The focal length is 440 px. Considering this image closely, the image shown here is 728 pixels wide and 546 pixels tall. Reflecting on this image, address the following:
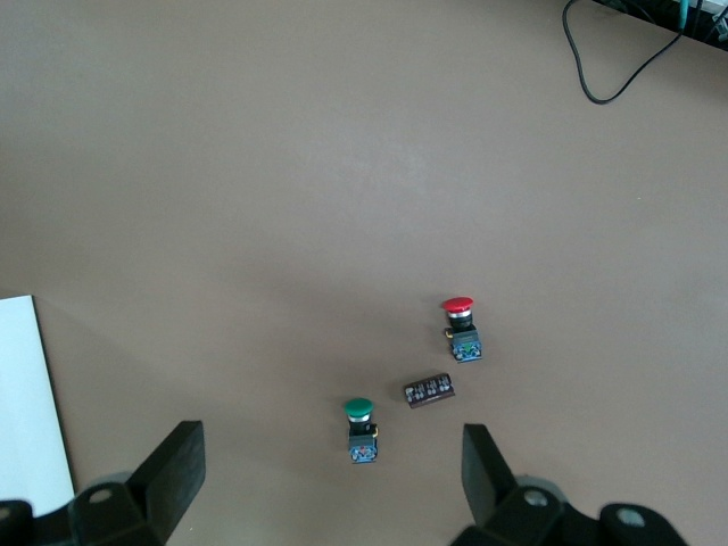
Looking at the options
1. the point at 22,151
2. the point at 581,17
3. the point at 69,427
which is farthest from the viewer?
the point at 69,427

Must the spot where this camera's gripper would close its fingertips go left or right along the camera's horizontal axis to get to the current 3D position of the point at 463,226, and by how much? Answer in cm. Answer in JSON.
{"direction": "right", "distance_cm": 13.5}

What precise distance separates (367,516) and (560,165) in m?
0.542

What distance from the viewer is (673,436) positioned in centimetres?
58.5

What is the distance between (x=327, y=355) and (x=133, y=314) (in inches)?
10.69

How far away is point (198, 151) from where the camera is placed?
0.572 metres

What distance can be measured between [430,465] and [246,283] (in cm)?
35.4

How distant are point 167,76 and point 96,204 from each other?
7.64 inches

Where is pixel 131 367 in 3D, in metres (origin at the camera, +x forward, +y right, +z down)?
(0.608, -0.328, 0.130)

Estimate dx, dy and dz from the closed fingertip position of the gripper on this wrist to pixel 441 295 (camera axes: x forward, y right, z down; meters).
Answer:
(0.415, 0.109, -0.033)

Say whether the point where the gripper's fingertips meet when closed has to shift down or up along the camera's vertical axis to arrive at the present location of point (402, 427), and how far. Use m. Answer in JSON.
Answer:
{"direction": "down", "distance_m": 0.148}

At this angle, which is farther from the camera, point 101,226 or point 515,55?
point 101,226

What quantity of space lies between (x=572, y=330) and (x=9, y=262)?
2.516 feet

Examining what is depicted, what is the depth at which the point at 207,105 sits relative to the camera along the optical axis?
0.565 meters

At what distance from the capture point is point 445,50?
545mm

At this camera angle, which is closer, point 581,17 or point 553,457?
point 581,17

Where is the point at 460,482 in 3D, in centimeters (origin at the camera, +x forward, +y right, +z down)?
(60.5, 12.9, 28.8)

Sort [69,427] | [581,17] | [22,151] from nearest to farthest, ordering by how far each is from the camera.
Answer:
[581,17], [22,151], [69,427]

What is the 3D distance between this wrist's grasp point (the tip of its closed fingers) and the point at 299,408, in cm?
46.5

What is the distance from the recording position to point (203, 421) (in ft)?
2.007

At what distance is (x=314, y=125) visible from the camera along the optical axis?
1.844 feet

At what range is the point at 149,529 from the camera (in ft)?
0.303

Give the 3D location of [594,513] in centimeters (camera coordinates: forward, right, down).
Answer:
(60.0, 31.3, 32.9)

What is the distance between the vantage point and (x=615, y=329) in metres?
0.573

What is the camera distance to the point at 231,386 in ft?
1.984

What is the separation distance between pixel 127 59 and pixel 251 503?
0.624 meters
